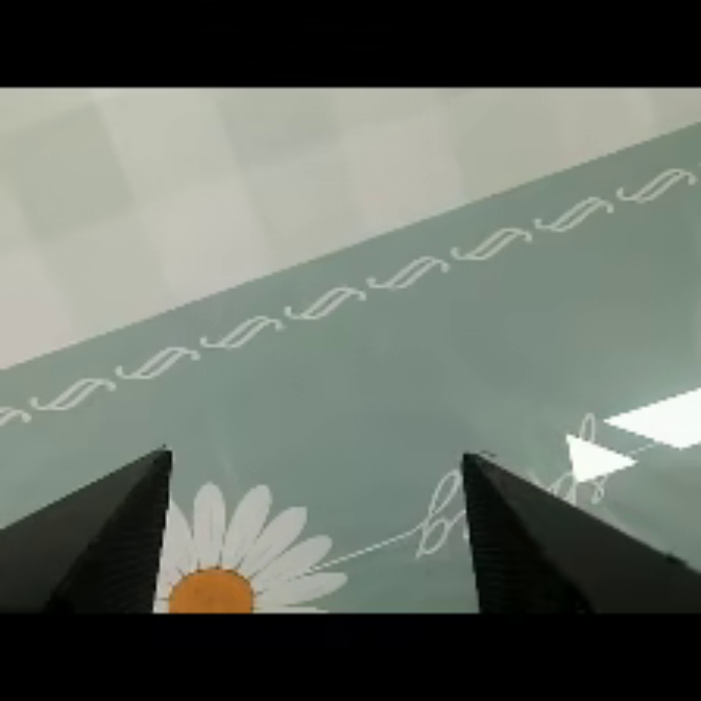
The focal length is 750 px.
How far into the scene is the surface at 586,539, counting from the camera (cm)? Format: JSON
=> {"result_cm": 8.8}
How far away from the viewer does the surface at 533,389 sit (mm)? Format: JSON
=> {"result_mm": 323}
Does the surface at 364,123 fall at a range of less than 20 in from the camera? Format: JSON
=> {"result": true}
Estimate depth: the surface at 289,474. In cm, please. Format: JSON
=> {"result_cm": 31.8}
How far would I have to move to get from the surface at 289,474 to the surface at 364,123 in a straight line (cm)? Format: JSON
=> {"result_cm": 14.4}
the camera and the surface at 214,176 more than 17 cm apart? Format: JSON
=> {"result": true}
